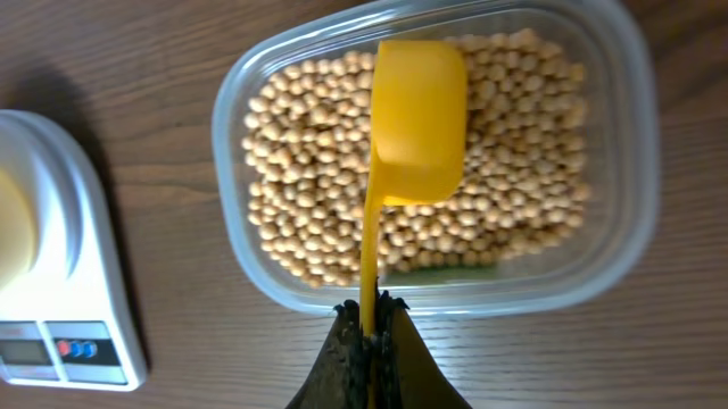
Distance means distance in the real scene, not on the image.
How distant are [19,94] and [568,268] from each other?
392mm

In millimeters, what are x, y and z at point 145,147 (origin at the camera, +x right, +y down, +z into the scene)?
(-152, -39, 260)

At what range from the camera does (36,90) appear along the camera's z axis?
0.928ft

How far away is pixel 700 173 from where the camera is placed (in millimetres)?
170

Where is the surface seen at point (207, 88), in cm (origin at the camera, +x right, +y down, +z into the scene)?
(-9.9, -7.4, 23.9)

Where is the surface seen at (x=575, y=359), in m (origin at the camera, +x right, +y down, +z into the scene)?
(0.115, 0.084, 0.196)

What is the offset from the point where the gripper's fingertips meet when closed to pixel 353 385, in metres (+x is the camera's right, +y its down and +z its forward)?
(-0.001, -0.003, -0.031)

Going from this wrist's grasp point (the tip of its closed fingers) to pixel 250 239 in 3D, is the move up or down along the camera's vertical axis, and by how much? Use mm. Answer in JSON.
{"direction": "up", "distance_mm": 19}

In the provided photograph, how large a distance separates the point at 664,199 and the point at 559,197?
0.235 feet

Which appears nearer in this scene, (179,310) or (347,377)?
(347,377)

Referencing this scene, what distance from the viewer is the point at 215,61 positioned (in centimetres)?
23.5

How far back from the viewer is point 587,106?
0.13m

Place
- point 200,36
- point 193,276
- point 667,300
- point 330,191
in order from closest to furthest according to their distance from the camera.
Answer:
point 330,191 → point 667,300 → point 200,36 → point 193,276

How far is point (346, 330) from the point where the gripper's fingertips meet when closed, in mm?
12

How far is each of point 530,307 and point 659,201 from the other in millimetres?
100

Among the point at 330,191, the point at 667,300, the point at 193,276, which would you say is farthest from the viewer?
the point at 193,276

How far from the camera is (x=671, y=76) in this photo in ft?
0.55

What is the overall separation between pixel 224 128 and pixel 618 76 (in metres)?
0.14

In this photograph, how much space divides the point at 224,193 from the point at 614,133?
0.15 m

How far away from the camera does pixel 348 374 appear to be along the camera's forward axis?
6.6 cm

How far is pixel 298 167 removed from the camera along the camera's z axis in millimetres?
155

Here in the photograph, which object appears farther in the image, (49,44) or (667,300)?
(49,44)

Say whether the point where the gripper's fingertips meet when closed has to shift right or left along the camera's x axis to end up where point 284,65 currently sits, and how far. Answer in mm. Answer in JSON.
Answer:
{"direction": "left", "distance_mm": 30}

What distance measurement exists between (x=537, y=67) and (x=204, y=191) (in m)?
0.21

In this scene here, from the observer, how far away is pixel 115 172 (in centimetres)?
27.0

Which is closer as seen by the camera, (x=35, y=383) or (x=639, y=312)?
(x=639, y=312)

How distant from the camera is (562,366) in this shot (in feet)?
0.65
